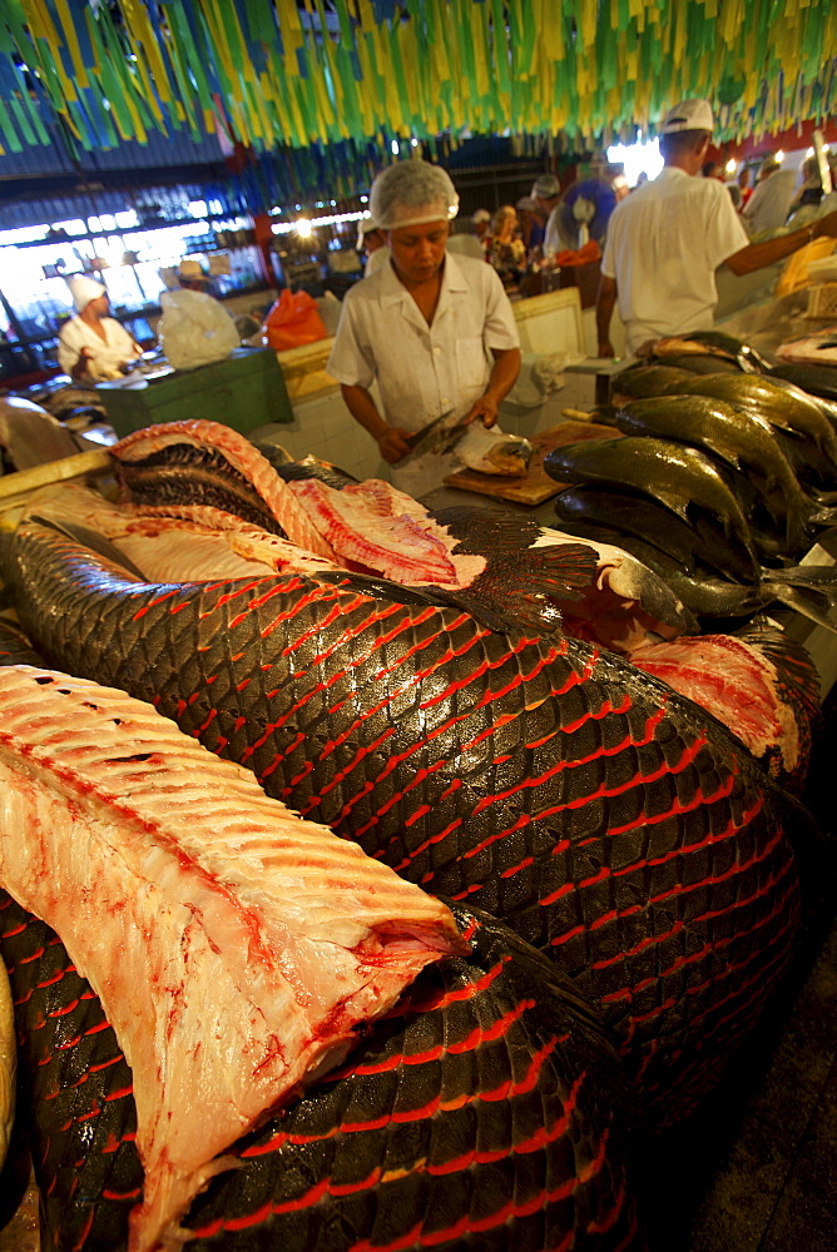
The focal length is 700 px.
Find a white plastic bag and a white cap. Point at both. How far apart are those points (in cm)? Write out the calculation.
White plastic bag: at (194, 329), depth: about 229.5 cm
White cap: at (412, 195), depth: about 193.2 cm
Difference in the image plane: about 74.6 cm
Depth difference = 229.5 - 193.2 = 36.3 cm
Distance = sqrt(difference in the image plane^2 + depth difference^2) = sqrt(74.6^2 + 36.3^2) = 83.0 cm
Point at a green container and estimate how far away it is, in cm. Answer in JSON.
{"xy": [204, 396], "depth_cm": 223.9}
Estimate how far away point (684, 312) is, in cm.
263.8
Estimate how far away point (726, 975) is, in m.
0.862
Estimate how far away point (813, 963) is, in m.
1.237
